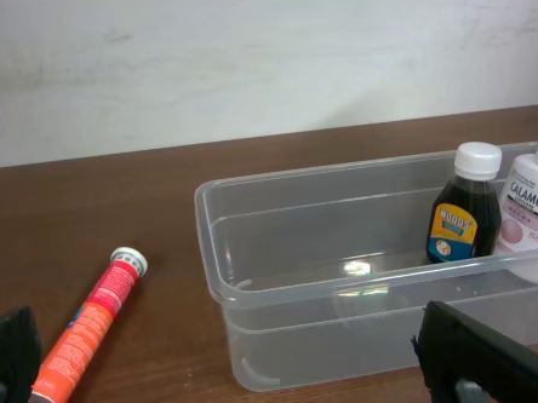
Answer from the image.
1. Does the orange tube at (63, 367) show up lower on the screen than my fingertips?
yes
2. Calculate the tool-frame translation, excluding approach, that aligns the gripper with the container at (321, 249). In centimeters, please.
right: 8.1, down: 13.8
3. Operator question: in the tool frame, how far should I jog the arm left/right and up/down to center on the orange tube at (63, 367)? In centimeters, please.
left: 11.2, down: 15.0
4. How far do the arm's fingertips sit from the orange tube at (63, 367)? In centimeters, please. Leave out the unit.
21.6
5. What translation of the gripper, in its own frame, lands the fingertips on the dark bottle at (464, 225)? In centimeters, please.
right: 18.9, down: 9.6, forward: 20.2
